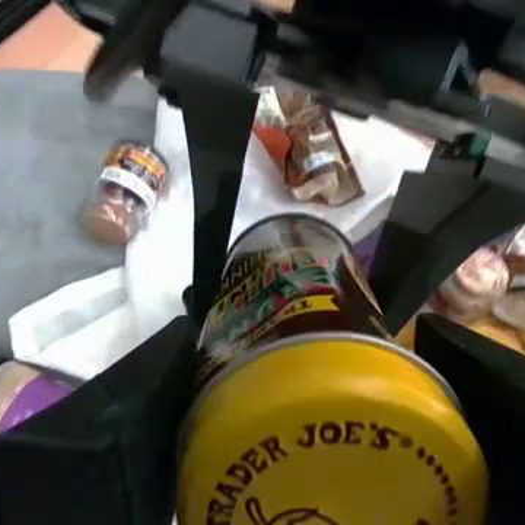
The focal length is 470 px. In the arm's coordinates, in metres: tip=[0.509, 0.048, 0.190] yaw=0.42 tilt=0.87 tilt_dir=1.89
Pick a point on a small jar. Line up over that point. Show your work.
Small jar: at (120, 184)
Spot straight below the gripper: (298, 341)
Offset right in the picture ~ -0.076 m
Offset up in the picture ~ 0.142 m
Picture right, in the arm's axes = (cos(yaw), sin(yaw)) = (cos(0.42), sin(0.42)) = (0.913, 0.408)
Picture up, in the arm's axes = (-sin(yaw), cos(yaw)) = (-0.408, 0.913)
Move = offset right * picture right + offset up * picture up = -0.076 * (0.913, 0.408) + 0.142 * (-0.408, 0.913) = (-0.127, 0.099) m
New position = tip + move = (0.509, 0.048) + (-0.127, 0.099) = (0.382, 0.147) m
Distance to move = sqrt((-0.127)**2 + 0.099**2) = 0.161 m
Lined up already (within 0.02 m)? 0.161 >= 0.02, so no
